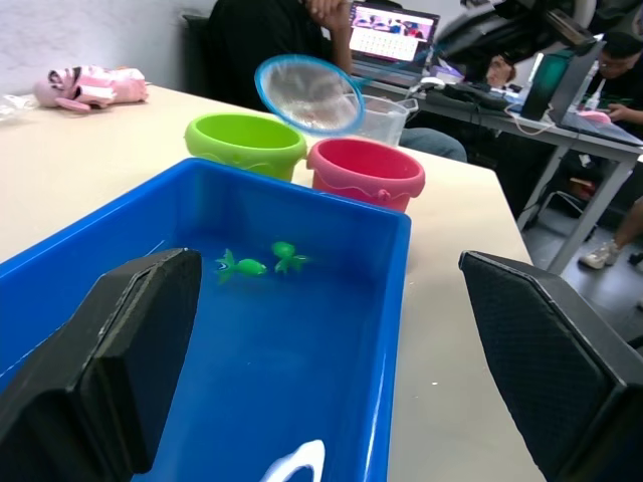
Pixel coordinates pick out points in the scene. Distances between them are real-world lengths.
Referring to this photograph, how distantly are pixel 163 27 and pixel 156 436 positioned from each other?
104.4cm

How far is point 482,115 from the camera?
1.136m

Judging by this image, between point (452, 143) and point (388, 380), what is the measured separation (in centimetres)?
85.8

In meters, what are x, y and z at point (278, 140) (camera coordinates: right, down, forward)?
(-0.045, -0.118, 0.460)

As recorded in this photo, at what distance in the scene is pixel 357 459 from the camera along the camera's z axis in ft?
0.510

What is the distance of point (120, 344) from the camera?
0.194ft

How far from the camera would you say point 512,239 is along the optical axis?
1.707 feet

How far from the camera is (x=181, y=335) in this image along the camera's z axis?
0.084 metres

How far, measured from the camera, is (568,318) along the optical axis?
65 millimetres

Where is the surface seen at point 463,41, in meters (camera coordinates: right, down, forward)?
(0.113, -0.155, 0.303)

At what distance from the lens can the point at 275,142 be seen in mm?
461

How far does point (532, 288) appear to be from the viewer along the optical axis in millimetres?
72

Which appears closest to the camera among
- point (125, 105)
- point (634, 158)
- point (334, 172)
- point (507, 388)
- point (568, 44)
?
point (507, 388)

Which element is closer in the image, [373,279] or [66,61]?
[373,279]

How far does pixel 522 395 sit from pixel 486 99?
123.3 centimetres

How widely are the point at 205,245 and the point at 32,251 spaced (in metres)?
0.154

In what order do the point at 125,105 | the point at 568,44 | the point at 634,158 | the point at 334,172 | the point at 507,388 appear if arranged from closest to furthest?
the point at 507,388 < the point at 568,44 < the point at 334,172 < the point at 125,105 < the point at 634,158

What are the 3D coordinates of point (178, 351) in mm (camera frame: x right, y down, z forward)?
(-29, 23, 82)

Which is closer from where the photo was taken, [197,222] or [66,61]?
[197,222]

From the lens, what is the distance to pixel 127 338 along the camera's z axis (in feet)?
0.198

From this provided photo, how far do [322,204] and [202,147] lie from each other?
0.448 ft

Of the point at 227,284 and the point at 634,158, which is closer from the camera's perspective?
the point at 227,284

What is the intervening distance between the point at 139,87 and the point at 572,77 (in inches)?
44.88
